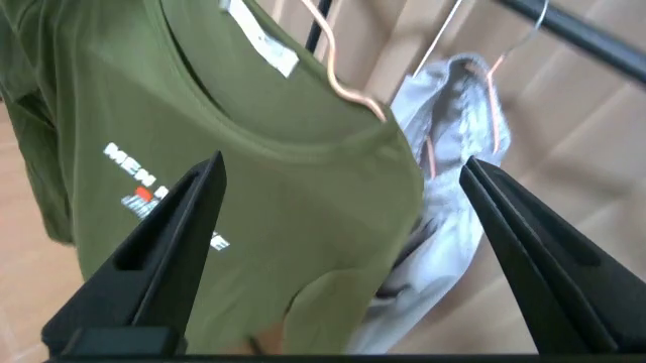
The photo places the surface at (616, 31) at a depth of 0.40 metres.
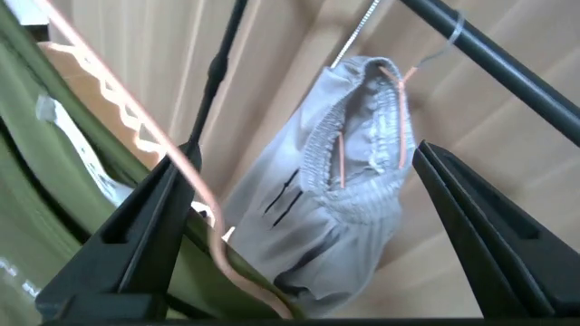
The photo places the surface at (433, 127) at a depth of 0.49 metres.
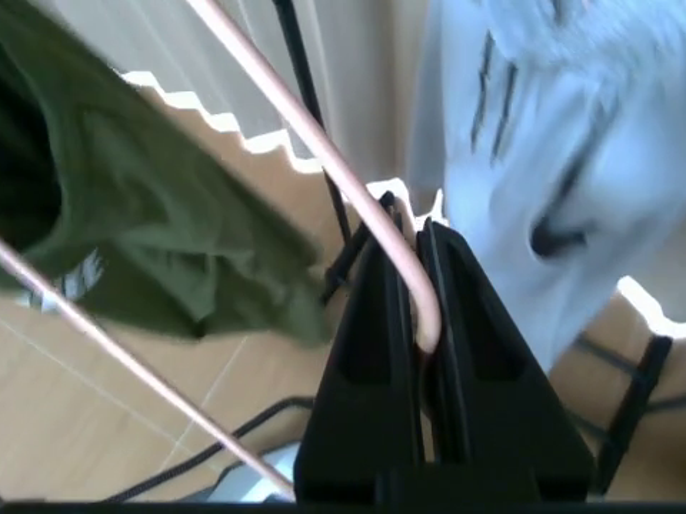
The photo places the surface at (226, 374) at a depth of 1.14 metres.
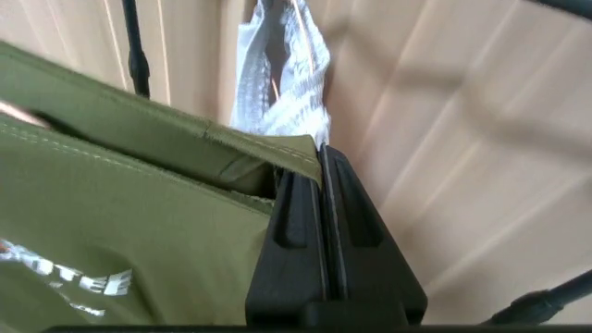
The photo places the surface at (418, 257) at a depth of 0.78 metres.
